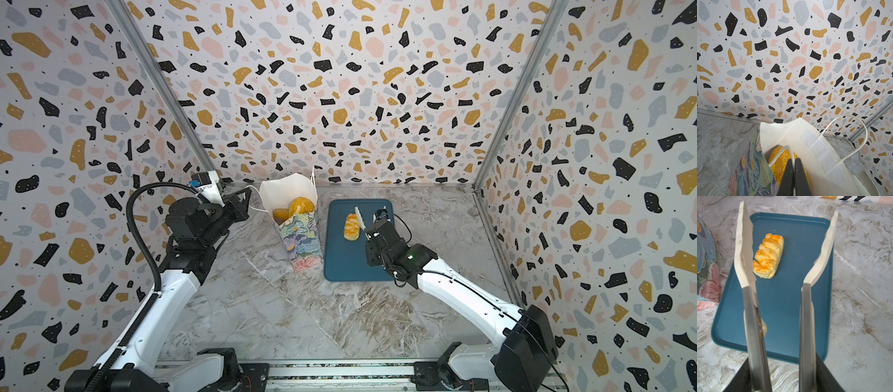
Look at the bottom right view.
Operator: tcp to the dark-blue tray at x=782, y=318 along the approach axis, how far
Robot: Close to 0.150 metres.
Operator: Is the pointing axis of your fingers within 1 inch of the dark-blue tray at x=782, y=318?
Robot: no
